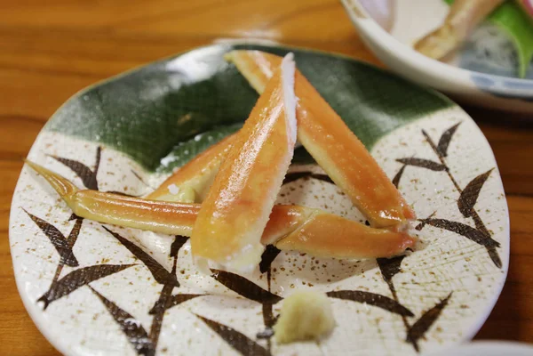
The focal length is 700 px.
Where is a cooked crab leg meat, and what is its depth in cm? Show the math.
Pixel: (277, 228)
Edge pixels: (27, 161), (413, 244)
Apparent size = sqrt((413 - 27)^2 + (244 - 161)^2) = 395 px
Actual size ≈ 14.0 cm
Depth = focal length * actual size / apparent size = 700 * 14.0 / 395 = 24.8 cm
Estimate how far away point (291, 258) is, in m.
0.261
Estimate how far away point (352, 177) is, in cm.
25.9
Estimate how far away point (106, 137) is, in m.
0.296
